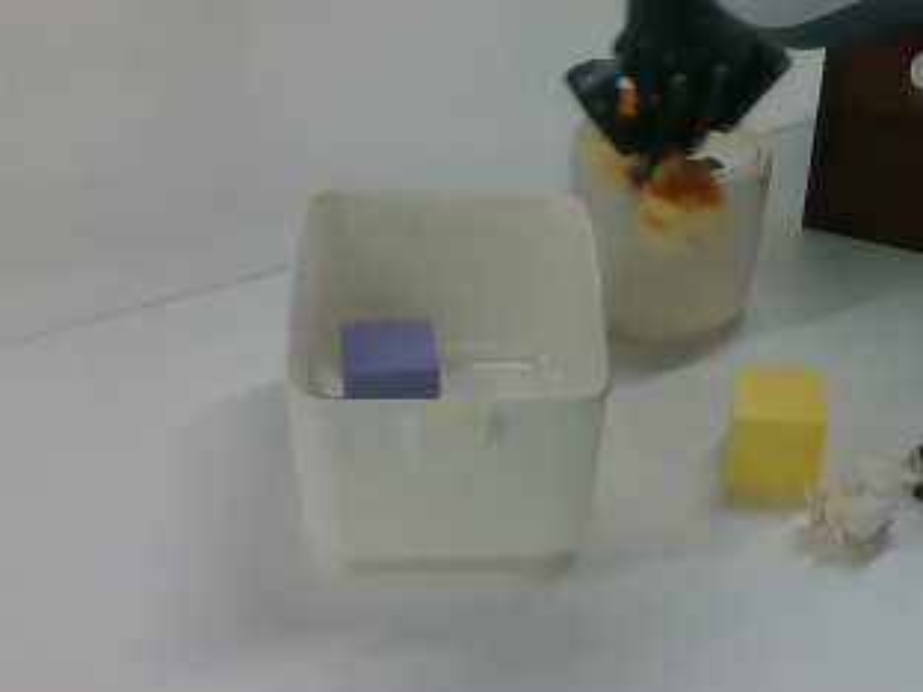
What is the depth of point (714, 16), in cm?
90.4
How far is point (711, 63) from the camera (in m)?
0.964
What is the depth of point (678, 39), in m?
0.917
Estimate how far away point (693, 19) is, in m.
0.906
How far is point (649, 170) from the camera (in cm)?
102.0
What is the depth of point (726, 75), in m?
0.970
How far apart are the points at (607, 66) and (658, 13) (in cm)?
5.0
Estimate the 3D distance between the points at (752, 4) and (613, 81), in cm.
22.3
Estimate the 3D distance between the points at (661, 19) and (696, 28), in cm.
1.9
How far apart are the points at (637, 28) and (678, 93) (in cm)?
5.1
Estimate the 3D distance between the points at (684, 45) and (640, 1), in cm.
3.2
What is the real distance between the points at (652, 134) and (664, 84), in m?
0.040
